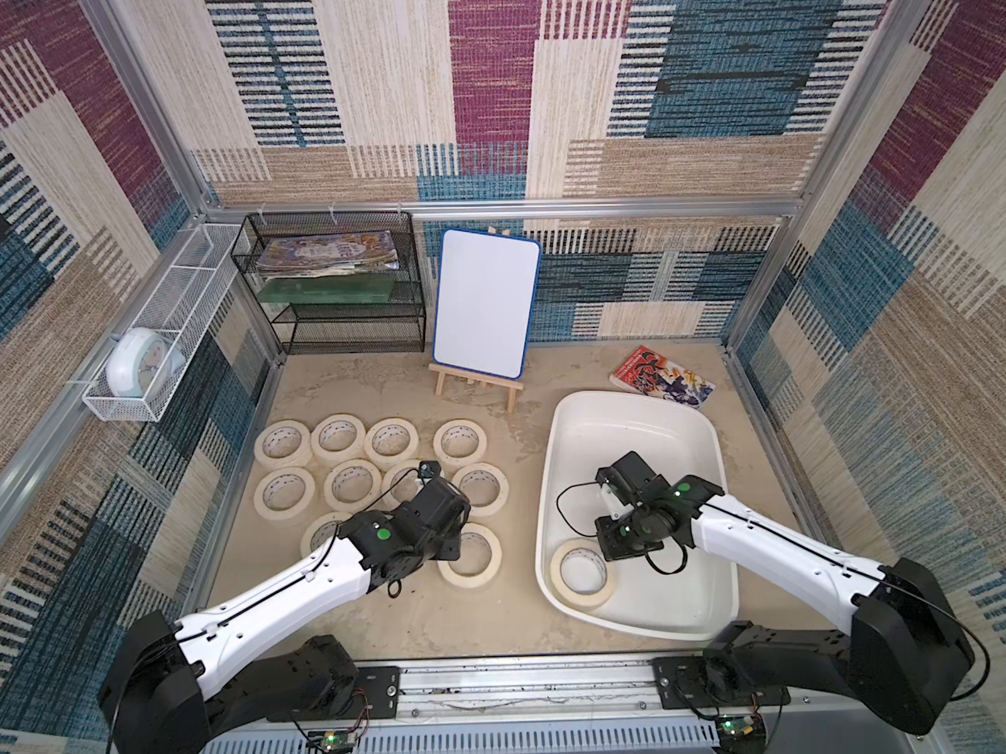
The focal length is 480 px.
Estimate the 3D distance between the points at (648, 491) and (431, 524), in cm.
30.4
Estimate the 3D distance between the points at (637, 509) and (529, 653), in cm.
31.3
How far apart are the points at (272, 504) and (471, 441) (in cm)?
42.4
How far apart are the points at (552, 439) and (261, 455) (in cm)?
60.7
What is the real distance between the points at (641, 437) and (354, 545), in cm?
70.5
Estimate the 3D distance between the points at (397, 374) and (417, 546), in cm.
65.0
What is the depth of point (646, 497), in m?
0.661
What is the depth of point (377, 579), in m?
0.540
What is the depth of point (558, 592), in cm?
80.9
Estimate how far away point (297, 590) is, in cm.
48.3
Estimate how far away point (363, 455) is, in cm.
100.2
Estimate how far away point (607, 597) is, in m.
0.813
